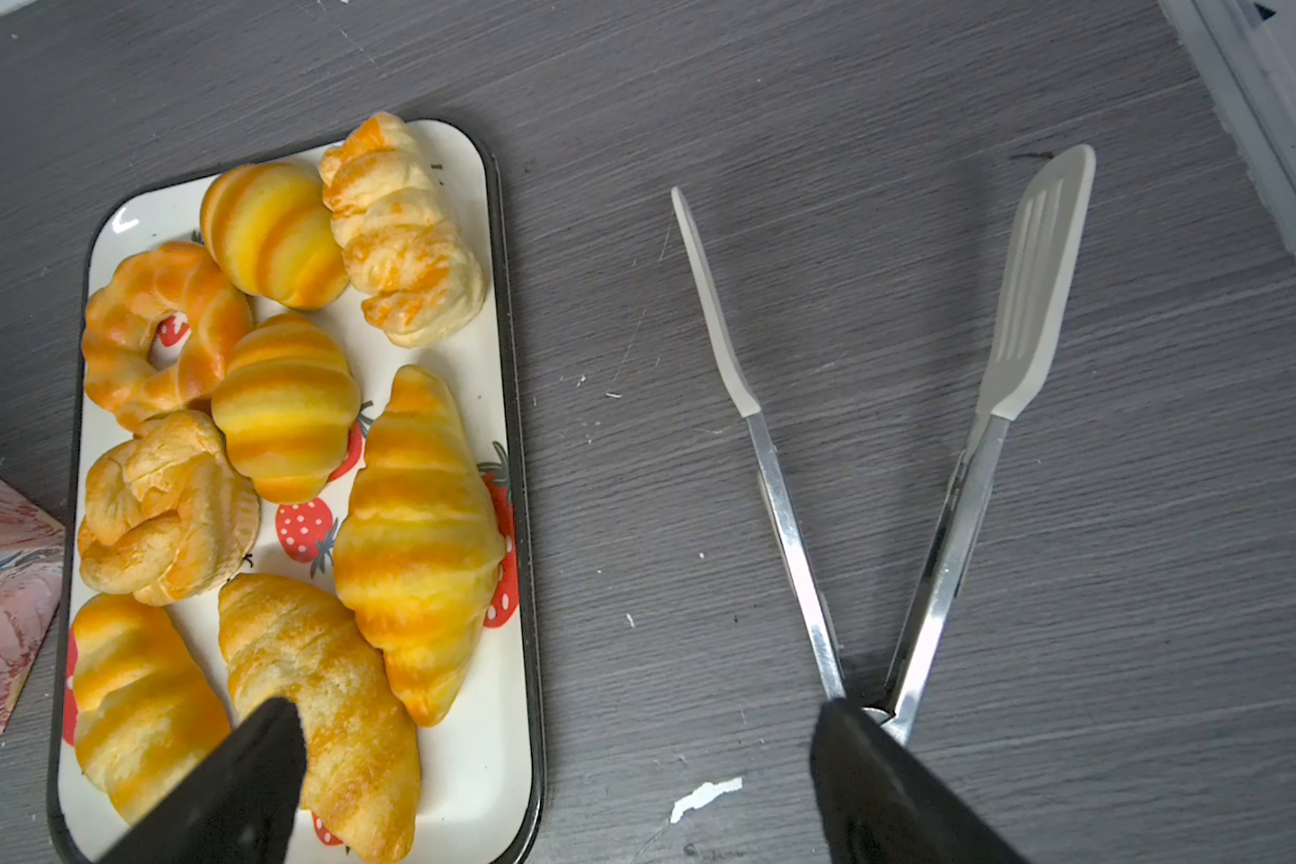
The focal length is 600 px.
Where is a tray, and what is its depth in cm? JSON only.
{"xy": [482, 752], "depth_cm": 27.6}
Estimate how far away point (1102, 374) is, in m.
0.252
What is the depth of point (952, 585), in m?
0.248
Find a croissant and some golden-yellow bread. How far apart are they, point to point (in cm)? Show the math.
Croissant: at (411, 262), depth ≈ 28.3 cm
Golden-yellow bread: at (297, 651), depth ≈ 26.9 cm
Offset across the image ≈ 17.1 cm
Depth offset = 28.3 − 26.9 = 1.4 cm
Total distance = √(offset across the image² + depth offset²) = √(17.1² + 1.4²) = 17.2 cm
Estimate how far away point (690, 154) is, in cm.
31.2
